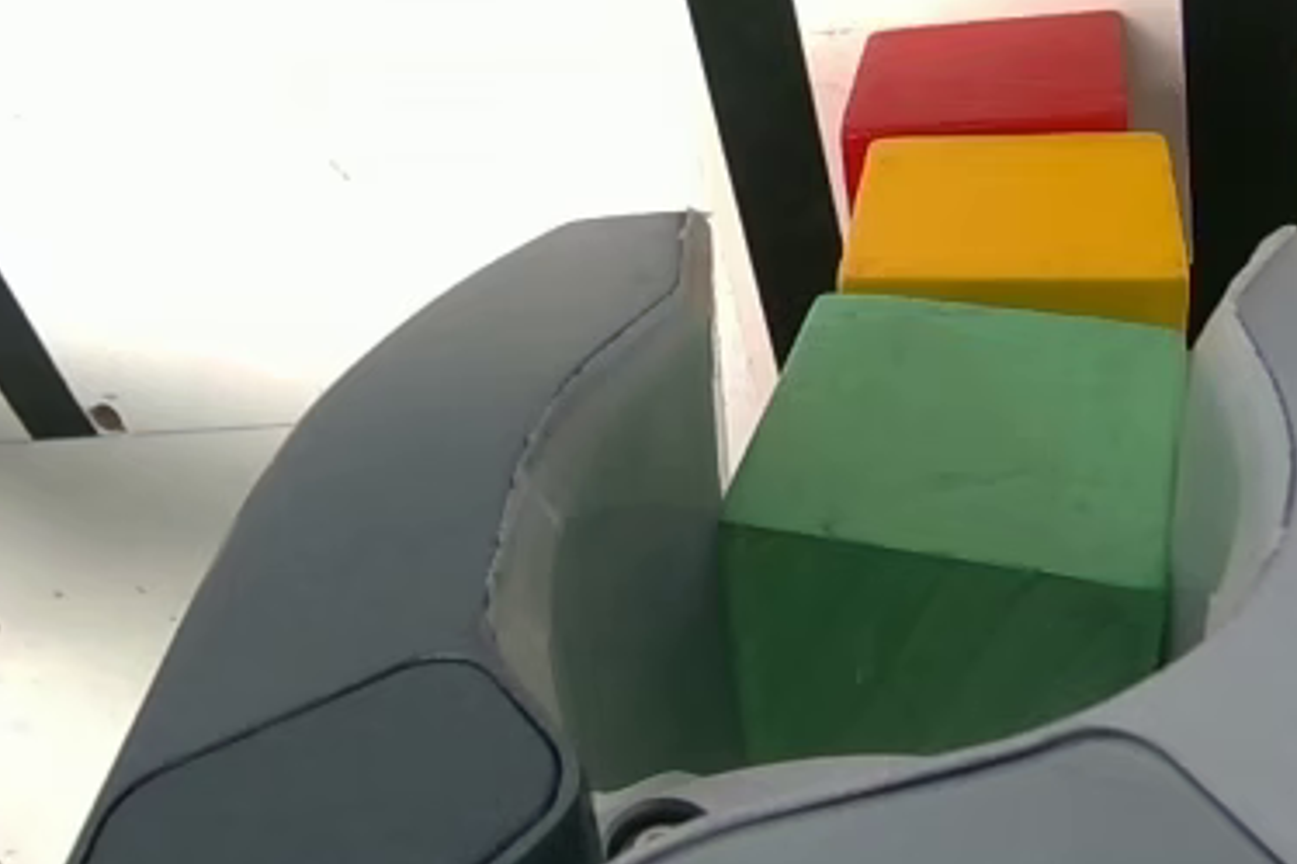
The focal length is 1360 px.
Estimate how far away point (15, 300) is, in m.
0.30
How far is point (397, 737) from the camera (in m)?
0.07
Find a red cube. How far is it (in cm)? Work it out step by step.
Location: (1031, 74)
Endpoints: (842, 123), (1120, 48)
Span in the image = √((1120 − 842)² + (123 − 48)²) = 288 px
True span ≈ 4.4 cm
Depth = focal length × true span ÷ span in the image = 1360 × 4.4 ÷ 288 = 20.8 cm
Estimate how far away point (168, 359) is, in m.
0.30
